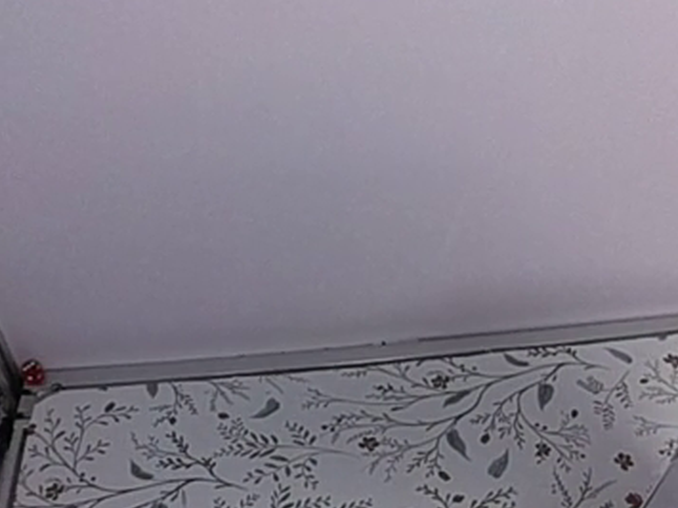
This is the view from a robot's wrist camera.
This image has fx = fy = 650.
Which is at less depth: the point at [629, 424] or the point at [100, 60]?
the point at [100, 60]
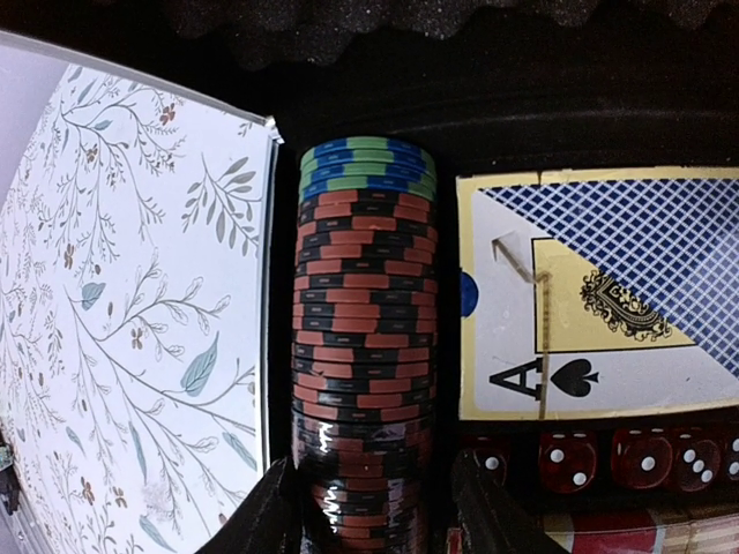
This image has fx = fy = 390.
Which is at less depth: the point at [141, 239] or the point at [181, 411]?
the point at [181, 411]
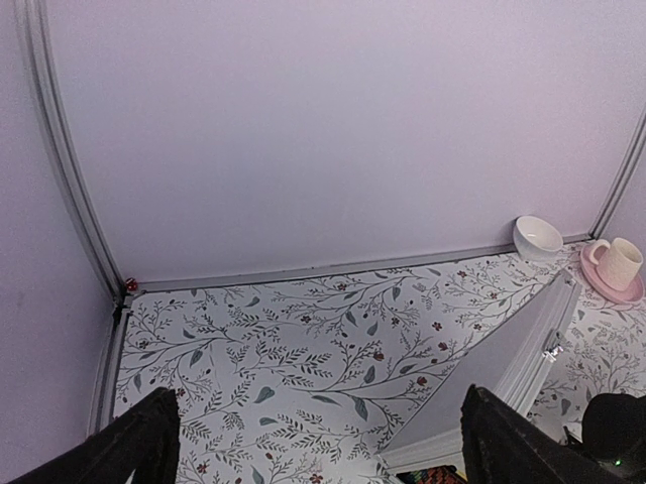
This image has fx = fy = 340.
Which is at less depth: the point at [71, 287] or the point at [524, 131]?
the point at [71, 287]
